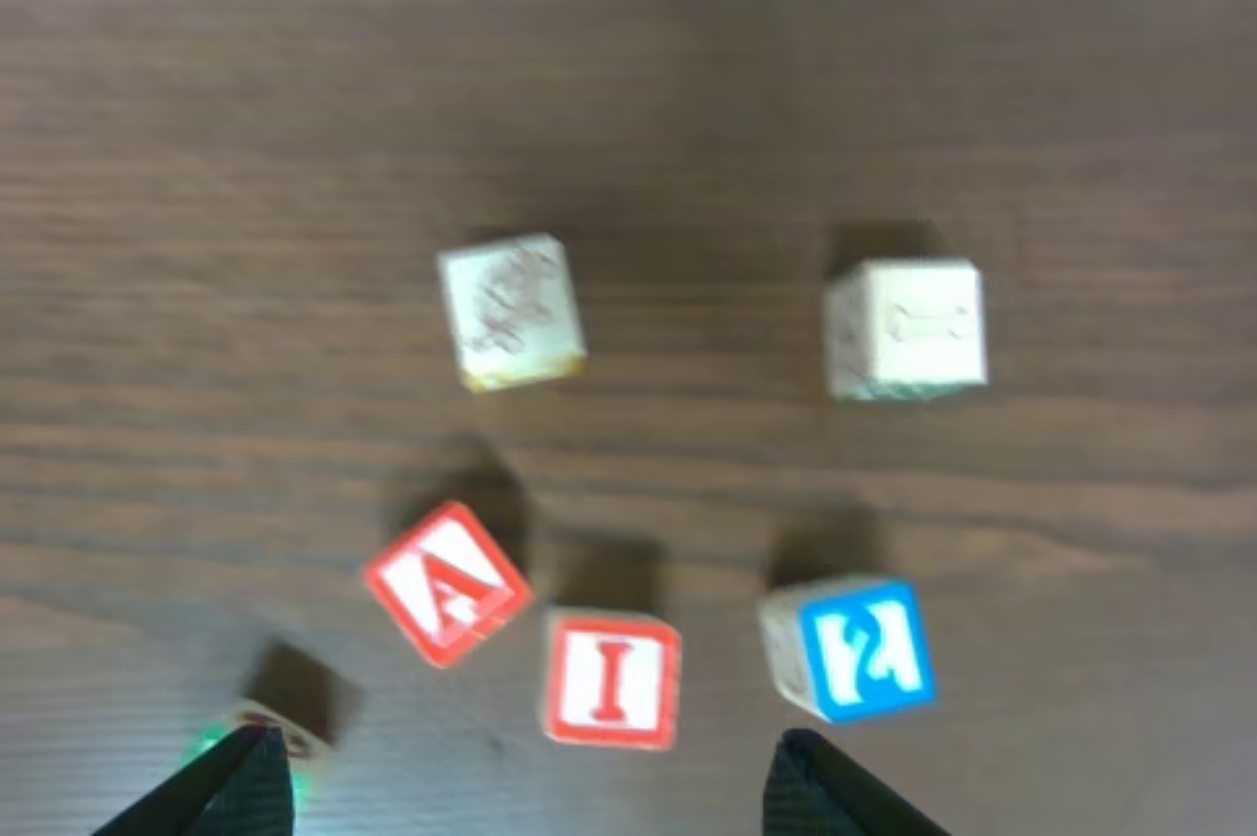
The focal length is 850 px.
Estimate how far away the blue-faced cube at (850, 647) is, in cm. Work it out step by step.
Actual size ≈ 3.9 cm
Edges: (772, 664), (923, 633)
Size in pixels = sqrt((923 - 772)^2 + (664 - 633)^2) = 154 px
Depth = focal length * actual size / size in pixels = 850 * 3.9 / 154 = 21.5 cm
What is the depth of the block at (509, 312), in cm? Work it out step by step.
Actual size ≈ 3.1 cm
Edges: (450, 325), (573, 300)
Size in pixels = sqrt((573 - 450)^2 + (325 - 300)^2) = 126 px
Depth = focal length * actual size / size in pixels = 850 * 3.1 / 126 = 20.9 cm
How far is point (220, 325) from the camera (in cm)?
23.7
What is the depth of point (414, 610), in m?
0.205
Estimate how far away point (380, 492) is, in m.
0.236
